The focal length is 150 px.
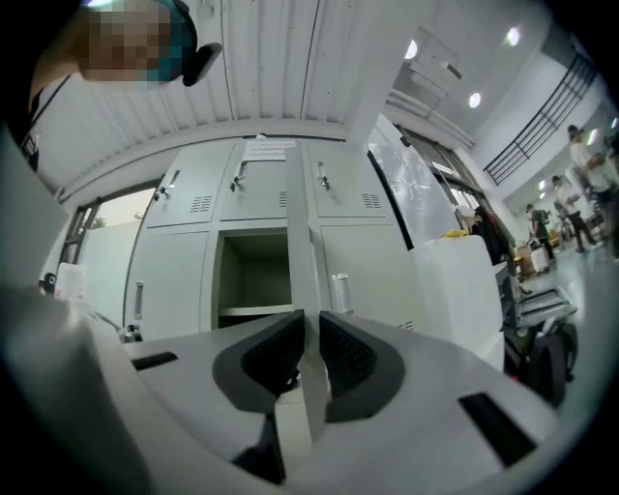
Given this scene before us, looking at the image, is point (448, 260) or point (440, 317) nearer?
point (440, 317)

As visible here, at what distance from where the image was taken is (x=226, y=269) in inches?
16.18

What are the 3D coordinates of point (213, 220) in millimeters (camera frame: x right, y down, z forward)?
(-294, -64, 387)

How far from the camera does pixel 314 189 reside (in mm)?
489

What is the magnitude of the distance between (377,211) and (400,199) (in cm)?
17.6

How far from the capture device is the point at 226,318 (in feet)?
1.12

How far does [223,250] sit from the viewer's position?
1.300 ft

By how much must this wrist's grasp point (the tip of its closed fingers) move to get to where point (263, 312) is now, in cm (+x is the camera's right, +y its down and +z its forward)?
(-10.7, 11.2, 21.0)

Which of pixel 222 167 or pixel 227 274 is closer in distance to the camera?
pixel 227 274

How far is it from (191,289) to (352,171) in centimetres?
67.8

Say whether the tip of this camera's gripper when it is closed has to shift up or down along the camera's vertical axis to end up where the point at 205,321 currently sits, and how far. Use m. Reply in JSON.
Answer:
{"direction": "down", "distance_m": 0.136}

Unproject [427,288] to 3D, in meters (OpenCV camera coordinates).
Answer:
(0.380, 0.153, 0.404)

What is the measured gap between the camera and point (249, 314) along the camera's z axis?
0.31 m

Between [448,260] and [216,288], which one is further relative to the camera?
[448,260]

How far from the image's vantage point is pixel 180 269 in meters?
0.32

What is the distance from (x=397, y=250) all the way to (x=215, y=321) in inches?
22.24

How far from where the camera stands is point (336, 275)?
1.253 feet

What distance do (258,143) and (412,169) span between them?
2.740 feet

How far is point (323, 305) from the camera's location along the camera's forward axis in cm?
34.5

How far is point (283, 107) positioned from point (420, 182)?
1559 mm

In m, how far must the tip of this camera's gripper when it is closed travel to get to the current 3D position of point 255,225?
0.35

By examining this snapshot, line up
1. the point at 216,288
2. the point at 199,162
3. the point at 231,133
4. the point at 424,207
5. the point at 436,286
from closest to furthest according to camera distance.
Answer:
the point at 216,288
the point at 436,286
the point at 199,162
the point at 424,207
the point at 231,133

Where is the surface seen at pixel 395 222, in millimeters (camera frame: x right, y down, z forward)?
(299, -71, 489)

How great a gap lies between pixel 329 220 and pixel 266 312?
1.012ft

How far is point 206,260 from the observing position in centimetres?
33.9

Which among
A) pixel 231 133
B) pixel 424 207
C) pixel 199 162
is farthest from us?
pixel 231 133

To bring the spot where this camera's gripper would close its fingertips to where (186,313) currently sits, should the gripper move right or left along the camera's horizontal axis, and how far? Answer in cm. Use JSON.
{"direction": "left", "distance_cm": 30.6}
